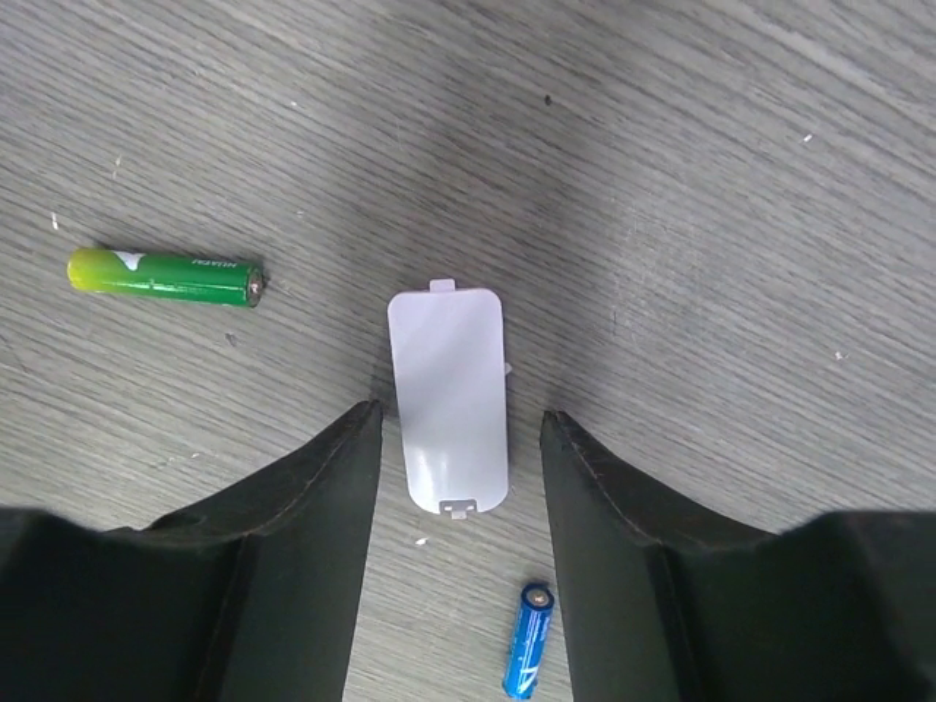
Find the distance between the back cover at (449, 383) and the camera. (in inches) A rough figure will do.
The back cover at (449, 383) sits about 6 inches away.
